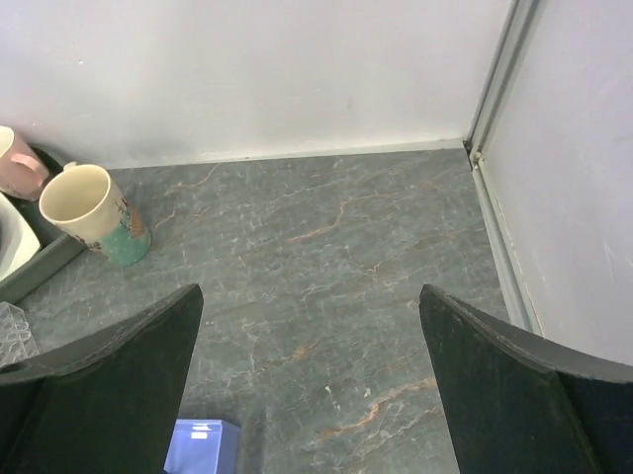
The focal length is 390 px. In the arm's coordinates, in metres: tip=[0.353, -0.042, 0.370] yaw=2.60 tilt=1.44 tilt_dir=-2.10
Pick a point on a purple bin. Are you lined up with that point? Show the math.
Purple bin: pixel (203, 446)
Spot straight below the gripper: (343, 420)
Error right in the image ≈ -0.163 m
Error up in the image ≈ -0.026 m
Image right, in the arm's axes = (cos(yaw), sin(yaw)) = (cos(2.60), sin(2.60)) = (-0.857, 0.516)
Image up, in the arm's axes = (-sin(yaw), cos(yaw)) = (-0.516, -0.857)
Move = error right · image right + error up · image up = -0.163 · (-0.857, 0.516) + (-0.026) · (-0.516, -0.857) = (0.153, -0.062) m
New position = tip + move = (0.353, -0.042) + (0.153, -0.062) = (0.506, -0.104) m
Distance to move = √(0.153² + (-0.062)²) = 0.165 m
Lined up (within 0.02 m)? 0.165 ≥ 0.02, so no
